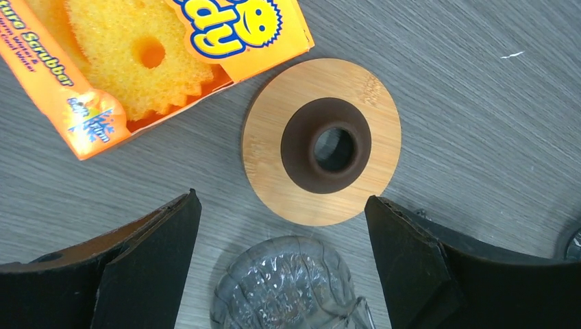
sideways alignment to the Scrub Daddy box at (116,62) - left by 80mm
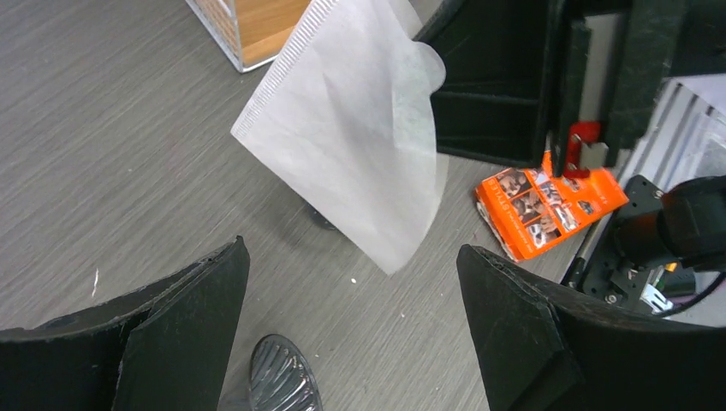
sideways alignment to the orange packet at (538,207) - right by 207mm
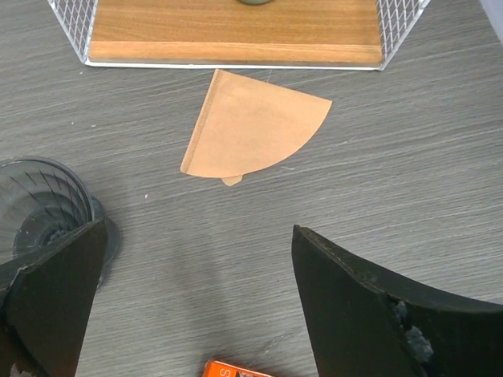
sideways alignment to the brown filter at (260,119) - right by 56mm
